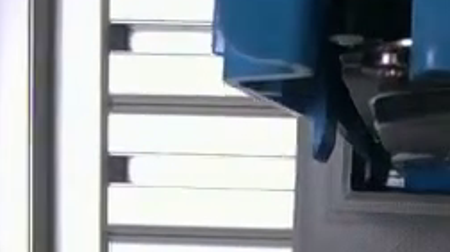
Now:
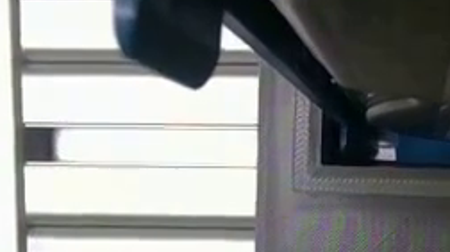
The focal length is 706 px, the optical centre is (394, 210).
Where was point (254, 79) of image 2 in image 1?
[293, 120]
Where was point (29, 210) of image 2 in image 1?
[110, 221]
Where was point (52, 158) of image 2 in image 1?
[128, 180]
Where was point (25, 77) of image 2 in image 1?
[111, 116]
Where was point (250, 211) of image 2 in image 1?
[289, 225]
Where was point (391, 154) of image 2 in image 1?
[401, 182]
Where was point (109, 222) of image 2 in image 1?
[174, 231]
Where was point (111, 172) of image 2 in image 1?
[177, 191]
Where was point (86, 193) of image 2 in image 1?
[156, 208]
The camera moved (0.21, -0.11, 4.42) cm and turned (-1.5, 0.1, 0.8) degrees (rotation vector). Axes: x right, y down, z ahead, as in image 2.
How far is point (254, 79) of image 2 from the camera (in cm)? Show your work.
Match in image 1: (293, 120)
Lens distortion: small
With the camera's turn undone = (293, 120) rotated by (1.5, -0.1, -0.8) degrees = (290, 103)
Shift in x = 290 - 254 = 36 px
Pixels from centre = 290 - 394 = -104 px
Depth = (focal length * move right - pixels from centre * move ahead) / shift = (706 * 0.21 - (-104) * 4.42) / 36 = (148.26 - (-459.68)) / 36 = 607.94 / 36 = 16.9 cm
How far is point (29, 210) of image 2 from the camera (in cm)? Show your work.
Match in image 1: (110, 221)
Lens distortion: small
With the camera's turn undone = (110, 221) rotated by (1.5, -0.1, -0.8) degrees = (109, 206)
Shift in x = 109 - 29 = 80 px
Pixels from centre = 109 - 394 = -285 px
Depth = (focal length * move right - pixels from centre * move ahead) / shift = (706 * 0.21 - (-285) * 4.42) / 80 = (148.26 - (-1259.7)) / 80 = 1407.96 / 80 = 17.6 cm
